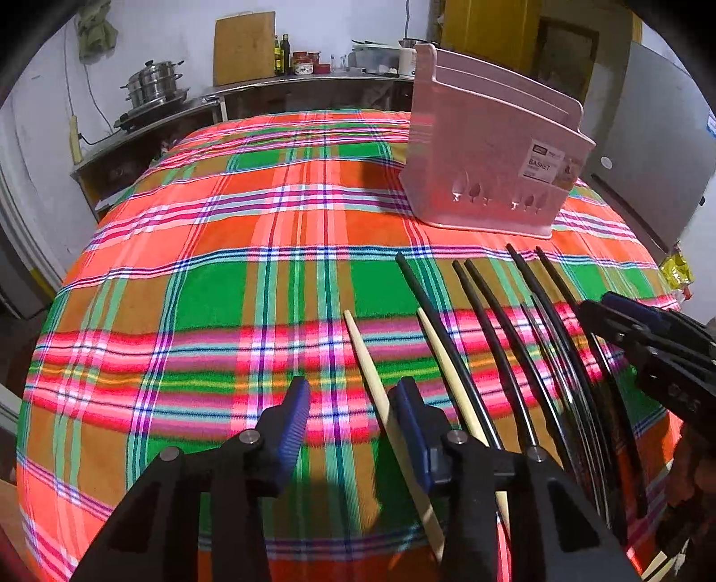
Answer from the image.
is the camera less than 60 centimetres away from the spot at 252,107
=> No.
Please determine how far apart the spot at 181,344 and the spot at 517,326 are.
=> 19.9 centimetres.
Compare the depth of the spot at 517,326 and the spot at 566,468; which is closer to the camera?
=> The spot at 566,468.
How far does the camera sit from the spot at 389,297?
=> 15.8 centimetres.
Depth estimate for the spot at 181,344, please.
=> 13.2 centimetres.
